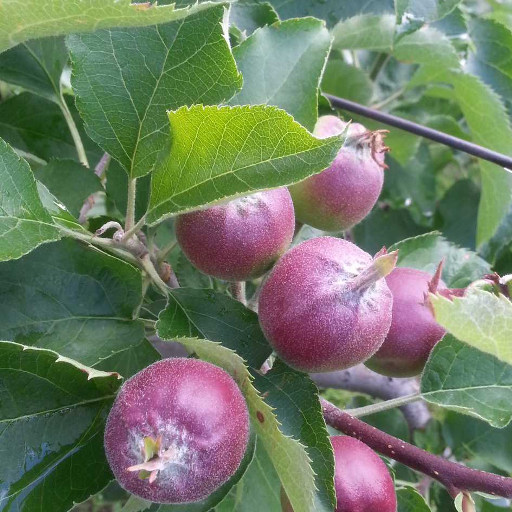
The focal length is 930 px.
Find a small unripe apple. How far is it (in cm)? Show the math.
Location: (177, 432)
Edges: (125, 488), (227, 374)
Span in the image = √((227 - 125)² + (488 - 374)²) = 153 px
Actual span ≈ 3.1 cm
Distance from the camera = focal length · actual span / span in the image = 930 · 3.1 / 153 = 18.8 cm
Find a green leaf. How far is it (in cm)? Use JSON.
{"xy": [269, 414], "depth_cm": 19.6}
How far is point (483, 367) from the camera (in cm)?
23.8
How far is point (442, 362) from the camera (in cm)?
23.7
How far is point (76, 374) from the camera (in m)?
0.21
